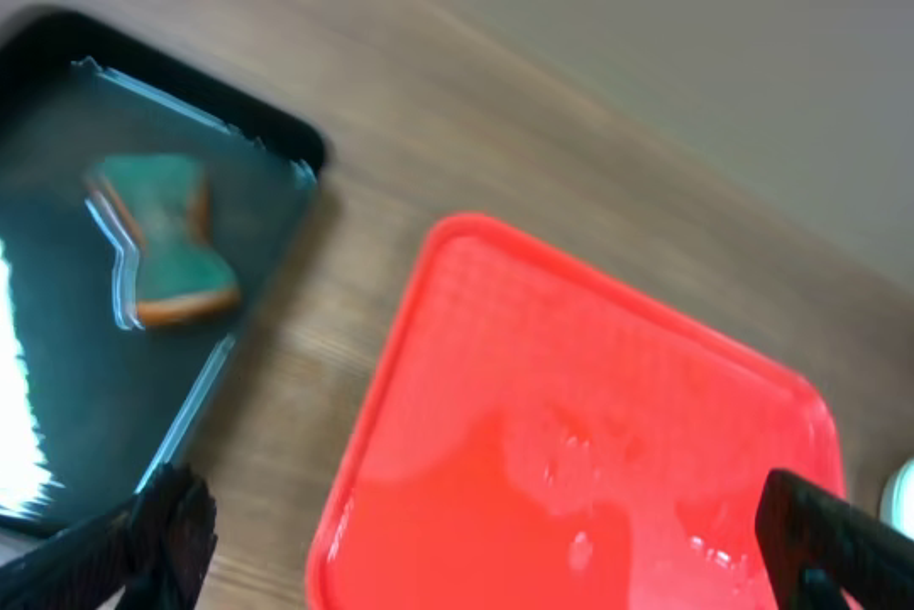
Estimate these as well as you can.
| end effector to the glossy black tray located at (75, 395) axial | 15 cm |
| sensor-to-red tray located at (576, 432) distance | 39 cm |
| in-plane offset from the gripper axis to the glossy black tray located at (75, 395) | 20 cm to the left, 9 cm down |
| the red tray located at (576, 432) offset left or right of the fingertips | 6 cm to the right |
